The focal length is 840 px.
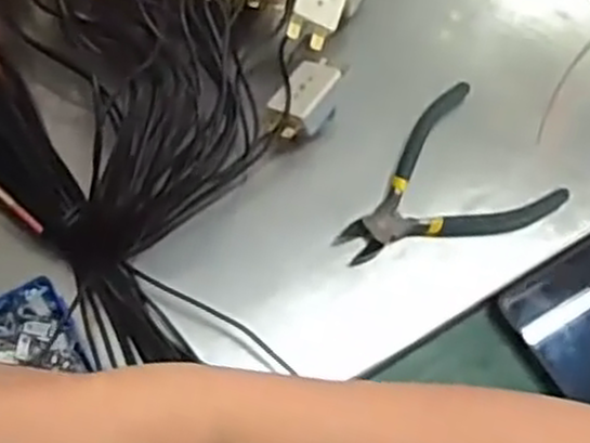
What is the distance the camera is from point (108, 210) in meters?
0.423

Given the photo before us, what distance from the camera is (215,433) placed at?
278mm

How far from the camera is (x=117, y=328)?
425 millimetres

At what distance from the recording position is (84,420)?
0.268 m

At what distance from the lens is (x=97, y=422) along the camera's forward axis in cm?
26.9

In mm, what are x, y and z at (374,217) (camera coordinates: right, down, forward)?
(41, -2, 459)

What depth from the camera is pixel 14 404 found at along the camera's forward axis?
0.271m

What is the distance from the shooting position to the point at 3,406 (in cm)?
27.0

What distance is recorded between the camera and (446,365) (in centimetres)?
46.1

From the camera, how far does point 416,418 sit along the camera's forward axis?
0.963 ft
